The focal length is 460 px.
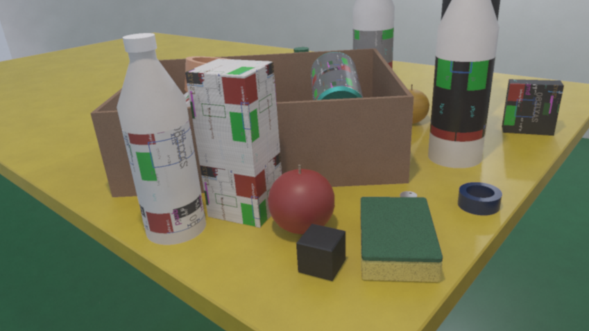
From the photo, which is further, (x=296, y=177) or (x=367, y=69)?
(x=367, y=69)

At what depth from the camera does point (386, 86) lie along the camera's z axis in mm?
708

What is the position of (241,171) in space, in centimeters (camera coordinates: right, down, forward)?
(-5.9, 0.7, 51.0)

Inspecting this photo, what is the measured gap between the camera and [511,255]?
1.790m

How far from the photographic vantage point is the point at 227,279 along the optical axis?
1.487 feet

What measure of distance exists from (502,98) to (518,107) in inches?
7.72

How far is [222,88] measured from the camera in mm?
474

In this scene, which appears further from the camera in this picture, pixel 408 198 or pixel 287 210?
pixel 408 198

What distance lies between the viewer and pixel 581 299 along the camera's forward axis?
1552 millimetres

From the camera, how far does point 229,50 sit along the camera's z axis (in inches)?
59.17

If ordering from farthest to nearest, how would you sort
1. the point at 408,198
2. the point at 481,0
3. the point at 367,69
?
1. the point at 367,69
2. the point at 481,0
3. the point at 408,198

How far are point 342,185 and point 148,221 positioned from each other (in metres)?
0.251

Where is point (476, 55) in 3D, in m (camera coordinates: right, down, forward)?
(0.229, -0.139, 0.576)

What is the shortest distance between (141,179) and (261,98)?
152 millimetres

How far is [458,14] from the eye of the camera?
572 millimetres

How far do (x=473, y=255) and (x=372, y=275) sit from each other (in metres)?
0.113

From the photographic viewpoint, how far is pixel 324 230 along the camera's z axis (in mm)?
455

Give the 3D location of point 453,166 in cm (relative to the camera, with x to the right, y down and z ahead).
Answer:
(22.4, 0.2, 64.5)

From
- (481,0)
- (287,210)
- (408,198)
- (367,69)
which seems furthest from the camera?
(367,69)

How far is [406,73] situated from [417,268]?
78.3cm

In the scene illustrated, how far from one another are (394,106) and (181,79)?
0.447 m

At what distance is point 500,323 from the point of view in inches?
58.10

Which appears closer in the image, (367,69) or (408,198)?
(408,198)
